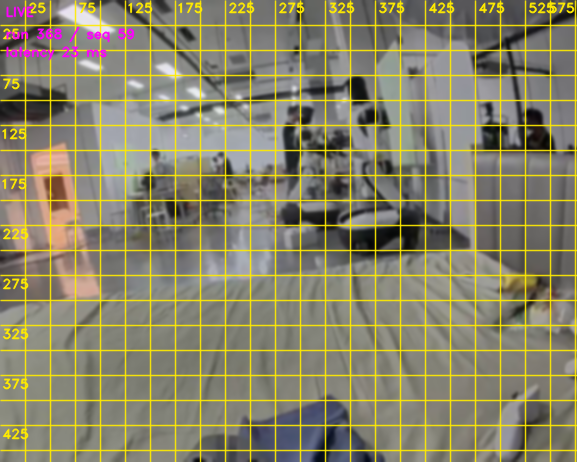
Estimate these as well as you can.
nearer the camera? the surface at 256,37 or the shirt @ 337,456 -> the shirt @ 337,456
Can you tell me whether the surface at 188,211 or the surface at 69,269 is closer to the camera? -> the surface at 69,269
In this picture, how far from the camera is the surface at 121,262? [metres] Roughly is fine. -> 4.3 metres
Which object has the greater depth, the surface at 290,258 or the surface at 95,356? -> the surface at 290,258
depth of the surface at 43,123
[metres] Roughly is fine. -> 6.3 metres
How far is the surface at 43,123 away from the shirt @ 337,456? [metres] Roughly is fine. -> 8.4 metres
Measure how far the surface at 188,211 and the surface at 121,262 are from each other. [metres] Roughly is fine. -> 2.4 metres
